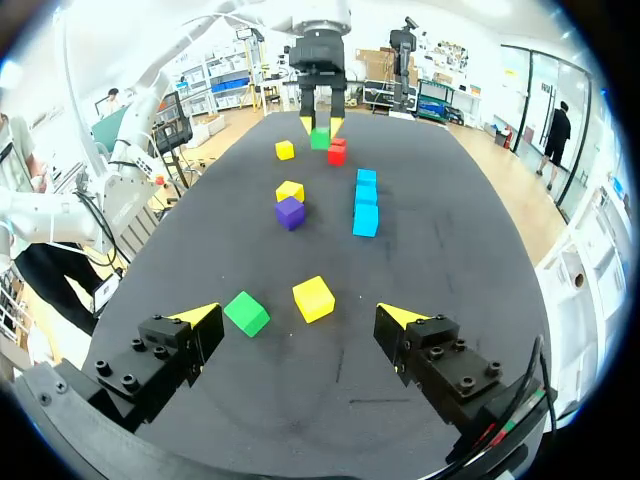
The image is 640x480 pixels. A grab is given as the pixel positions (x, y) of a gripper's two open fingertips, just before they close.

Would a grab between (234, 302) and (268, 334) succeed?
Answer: Yes

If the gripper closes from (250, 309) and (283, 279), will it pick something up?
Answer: No

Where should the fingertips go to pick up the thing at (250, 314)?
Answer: [[221, 335], [280, 299]]

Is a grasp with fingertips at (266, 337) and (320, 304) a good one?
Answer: No

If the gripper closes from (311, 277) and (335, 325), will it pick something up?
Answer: Yes

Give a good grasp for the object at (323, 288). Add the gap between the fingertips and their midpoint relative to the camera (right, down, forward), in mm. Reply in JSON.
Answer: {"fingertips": [[291, 315], [335, 293]], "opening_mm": 52, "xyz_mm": [8, 72, 207]}

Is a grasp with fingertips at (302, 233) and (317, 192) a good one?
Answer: No

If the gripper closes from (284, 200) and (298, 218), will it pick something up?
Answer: No

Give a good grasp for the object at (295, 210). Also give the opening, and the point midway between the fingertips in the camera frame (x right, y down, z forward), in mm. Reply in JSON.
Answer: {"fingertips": [[273, 199], [312, 220]], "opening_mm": 80, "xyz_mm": [-22, -36, 309]}

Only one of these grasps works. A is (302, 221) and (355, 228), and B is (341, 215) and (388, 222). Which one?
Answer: B

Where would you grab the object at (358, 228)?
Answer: [[346, 222], [382, 227]]

